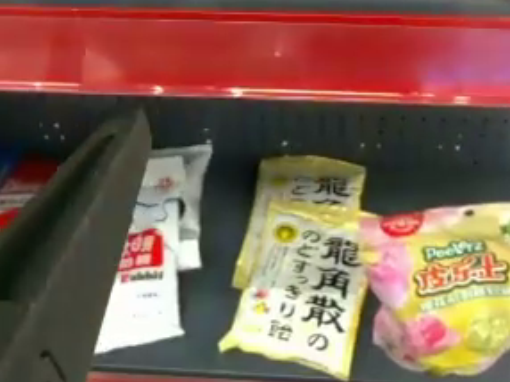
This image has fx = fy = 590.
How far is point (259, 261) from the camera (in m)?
0.641
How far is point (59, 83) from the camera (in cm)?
27.4
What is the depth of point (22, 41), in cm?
26.7
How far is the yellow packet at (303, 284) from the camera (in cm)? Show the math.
Physical size ~ 12.1 cm
Endpoints: (251, 272), (362, 298)
Apparent size = sqrt((362 - 251)**2 + (298 - 272)**2) = 114 px
Depth = focal length * physical size / apparent size = 590 * 12.1 / 114 = 62.6 cm
